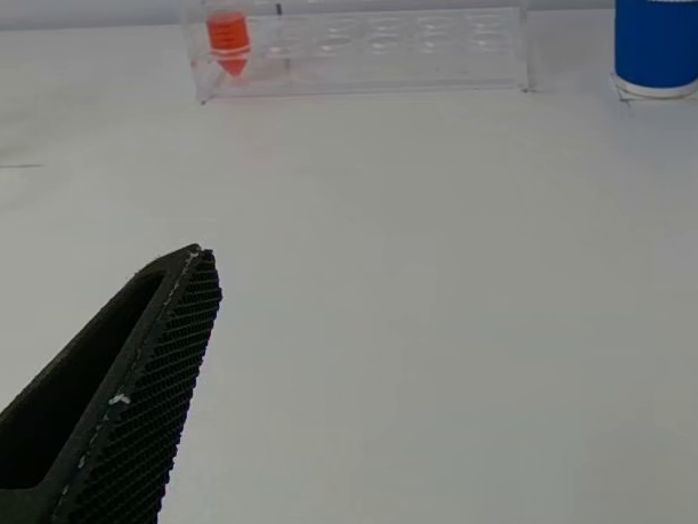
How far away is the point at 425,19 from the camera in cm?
56.0

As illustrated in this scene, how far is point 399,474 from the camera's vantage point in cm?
26.4

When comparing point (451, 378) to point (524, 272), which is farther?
point (524, 272)

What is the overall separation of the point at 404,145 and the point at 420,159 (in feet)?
0.07

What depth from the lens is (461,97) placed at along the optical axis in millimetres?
518

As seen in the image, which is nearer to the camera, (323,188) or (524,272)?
(524,272)

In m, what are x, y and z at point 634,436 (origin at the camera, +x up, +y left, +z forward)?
(-0.065, -0.107, 0.263)

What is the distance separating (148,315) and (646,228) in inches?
12.59

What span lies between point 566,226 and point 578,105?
0.484 ft

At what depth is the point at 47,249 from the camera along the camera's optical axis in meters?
0.41

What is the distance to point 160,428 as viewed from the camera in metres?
0.10

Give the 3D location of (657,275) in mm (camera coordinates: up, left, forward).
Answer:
(-6, -147, 338)

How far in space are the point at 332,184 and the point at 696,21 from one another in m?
0.25

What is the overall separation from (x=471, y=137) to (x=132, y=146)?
0.22m

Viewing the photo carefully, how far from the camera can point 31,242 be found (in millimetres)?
421

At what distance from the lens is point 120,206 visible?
17.37 inches

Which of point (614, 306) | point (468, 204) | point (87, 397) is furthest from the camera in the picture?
point (468, 204)

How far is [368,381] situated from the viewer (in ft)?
1.00

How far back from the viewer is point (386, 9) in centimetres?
68.7

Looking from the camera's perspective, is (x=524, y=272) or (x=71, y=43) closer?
(x=524, y=272)

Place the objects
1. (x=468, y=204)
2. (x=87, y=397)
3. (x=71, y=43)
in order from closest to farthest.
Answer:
1. (x=87, y=397)
2. (x=468, y=204)
3. (x=71, y=43)

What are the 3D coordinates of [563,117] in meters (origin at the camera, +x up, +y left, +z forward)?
(0.096, -0.143, 0.481)

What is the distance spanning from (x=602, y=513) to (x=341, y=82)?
0.38 m
